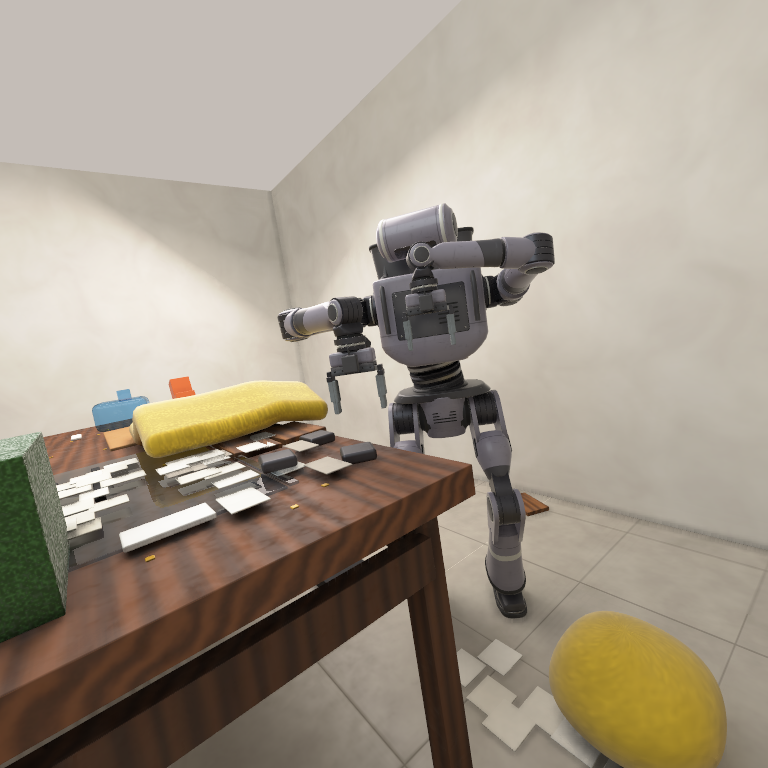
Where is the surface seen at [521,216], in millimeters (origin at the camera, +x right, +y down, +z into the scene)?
(711, -866, 2029)

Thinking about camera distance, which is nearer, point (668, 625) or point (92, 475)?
point (92, 475)

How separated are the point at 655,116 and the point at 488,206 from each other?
2.629ft

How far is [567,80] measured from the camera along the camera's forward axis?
1741mm

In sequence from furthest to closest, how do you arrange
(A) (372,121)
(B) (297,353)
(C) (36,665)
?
1. (B) (297,353)
2. (A) (372,121)
3. (C) (36,665)

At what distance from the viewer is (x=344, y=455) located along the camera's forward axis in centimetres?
82.5

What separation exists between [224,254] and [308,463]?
3.599 m

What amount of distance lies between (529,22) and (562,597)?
248.4 cm

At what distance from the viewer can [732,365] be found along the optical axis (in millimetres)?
1491

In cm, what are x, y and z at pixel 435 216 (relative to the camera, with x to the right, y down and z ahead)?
(15.0, -48.7, 114.1)

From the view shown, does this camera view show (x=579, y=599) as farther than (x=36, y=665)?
Yes

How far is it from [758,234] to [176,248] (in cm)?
393.6

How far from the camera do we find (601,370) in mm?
1867

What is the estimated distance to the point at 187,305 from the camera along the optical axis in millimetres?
3621

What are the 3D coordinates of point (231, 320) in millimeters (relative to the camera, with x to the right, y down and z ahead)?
(-1501, -625, 3863)

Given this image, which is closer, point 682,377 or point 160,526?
point 160,526

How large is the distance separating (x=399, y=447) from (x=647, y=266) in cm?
129.6

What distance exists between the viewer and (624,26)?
60.90 inches

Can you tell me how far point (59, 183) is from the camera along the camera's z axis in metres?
3.061

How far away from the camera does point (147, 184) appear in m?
3.423

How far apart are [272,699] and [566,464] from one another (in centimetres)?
168.4

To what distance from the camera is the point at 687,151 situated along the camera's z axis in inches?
57.98

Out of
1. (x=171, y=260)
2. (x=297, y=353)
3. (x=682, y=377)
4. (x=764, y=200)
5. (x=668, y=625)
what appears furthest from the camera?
(x=297, y=353)
